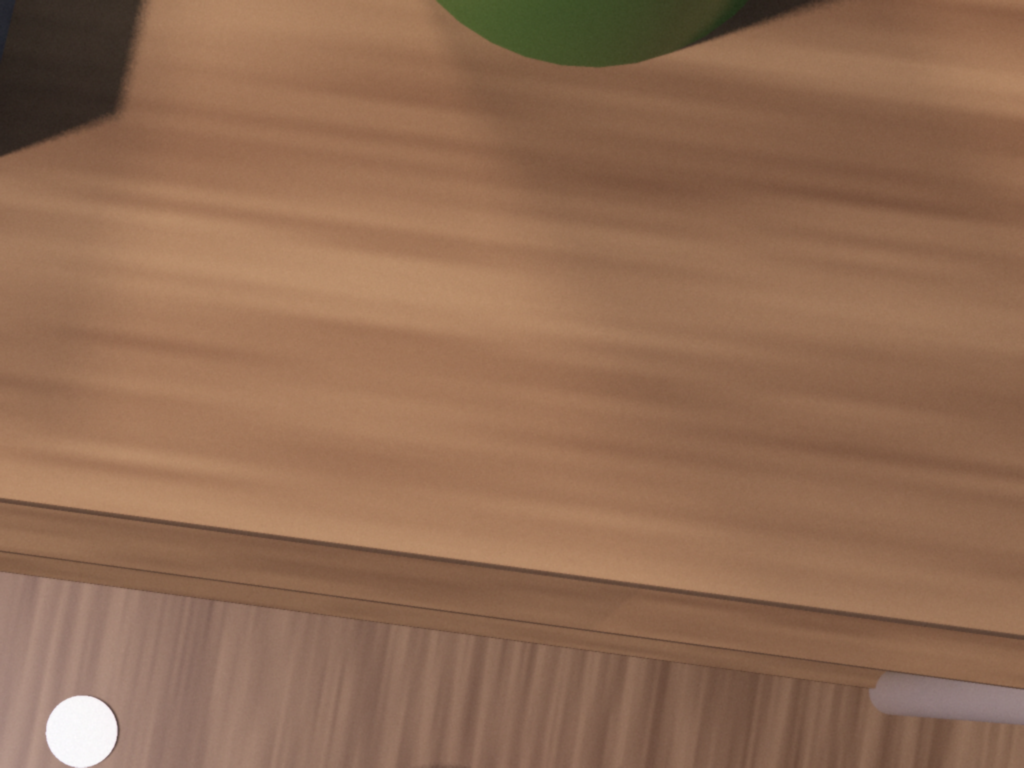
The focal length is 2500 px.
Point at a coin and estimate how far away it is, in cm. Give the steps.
Position in the image: (82, 731)
Endpoints: (46, 731), (117, 731)
Size in the image = 117 − 46 = 71 px
Actual size ≈ 2.5 cm
Distance = focal length × actual size ÷ size in the image = 2500 × 2.5 ÷ 71 = 88.0 cm
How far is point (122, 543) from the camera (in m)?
0.613
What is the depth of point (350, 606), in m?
0.883
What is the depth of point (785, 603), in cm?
34.1
